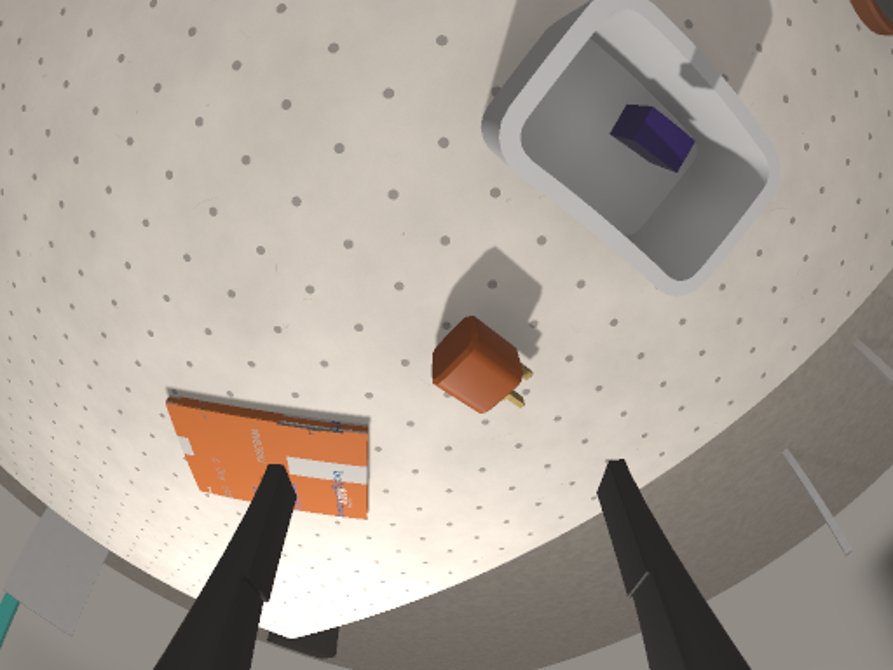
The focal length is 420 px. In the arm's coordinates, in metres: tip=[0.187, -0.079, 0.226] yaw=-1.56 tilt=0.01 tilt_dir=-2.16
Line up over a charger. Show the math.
Charger: at (478, 367)
Where the gripper would land: (442, 293)
Error right in the picture ≈ 0.020 m
Error up in the picture ≈ -0.026 m
Picture right, in the arm's axes = (cos(yaw), sin(yaw)) = (cos(-1.56), sin(-1.56)) = (0.011, -1.000)
Picture up, in the arm's axes = (-sin(yaw), cos(yaw)) = (1.000, 0.011)
Move = error right × picture right + error up × picture up = 0.020 × (0.011, -1.000) + (-0.026) × (1.000, 0.011) = (-0.026, -0.020) m
Target = tip + move = (0.187, -0.079) + (-0.026, -0.020) = (0.161, -0.099) m
Distance to move = √((-0.026)² + (-0.020)²) = 0.033 m
Lined up to begin with (within 0.02 m)? 0.033 ≥ 0.02, so no
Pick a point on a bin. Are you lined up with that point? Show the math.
Bin: at (614, 173)
Where the gripper would land: (442, 293)
Error right in the picture ≈ 0.097 m
Error up in the picture ≈ 0.077 m
Picture right, in the arm's axes = (cos(yaw), sin(yaw)) = (cos(-1.56), sin(-1.56)) = (0.011, -1.000)
Picture up, in the arm's axes = (-sin(yaw), cos(yaw)) = (1.000, 0.011)
Move = error right × picture right + error up × picture up = 0.097 × (0.011, -1.000) + 0.077 × (1.000, 0.011) = (0.078, -0.096) m
Target = tip + move = (0.187, -0.079) + (0.078, -0.096) = (0.265, -0.175) m
Distance to move = √(0.078² + (-0.096)²) = 0.124 m
Lined up (within 0.02 m)? 0.124 ≥ 0.02, so no
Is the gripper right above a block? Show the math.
Block: at (653, 136)
Where the gripper would land: (442, 293)
Error right in the picture ≈ 0.102 m
Error up in the picture ≈ 0.102 m
Picture right, in the arm's axes = (cos(yaw), sin(yaw)) = (cos(-1.56), sin(-1.56)) = (0.011, -1.000)
Picture up, in the arm's axes = (-sin(yaw), cos(yaw)) = (1.000, 0.011)
Move = error right × picture right + error up × picture up = 0.102 × (0.011, -1.000) + 0.102 × (1.000, 0.011) = (0.103, -0.101) m
Target = tip + move = (0.187, -0.079) + (0.103, -0.101) = (0.290, -0.180) m
Distance to move = √(0.103² + (-0.101)²) = 0.144 m
Lined up (within 0.02 m)? 0.144 ≥ 0.02, so no
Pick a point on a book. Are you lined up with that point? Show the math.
Book: at (264, 437)
Where the gripper would land: (442, 293)
Error right in the picture ≈ -0.141 m
Error up in the picture ≈ -0.114 m
Picture right, in the arm's axes = (cos(yaw), sin(yaw)) = (cos(-1.56), sin(-1.56)) = (0.011, -1.000)
Picture up, in the arm's axes = (-sin(yaw), cos(yaw)) = (1.000, 0.011)
Move = error right × picture right + error up × picture up = -0.141 × (0.011, -1.000) + (-0.114) × (1.000, 0.011) = (-0.116, 0.140) m
Target = tip + move = (0.187, -0.079) + (-0.116, 0.140) = (0.071, 0.061) m
Distance to move = √((-0.116)² + 0.140²) = 0.182 m
Lined up (within 0.02 m)? 0.182 ≥ 0.02, so no
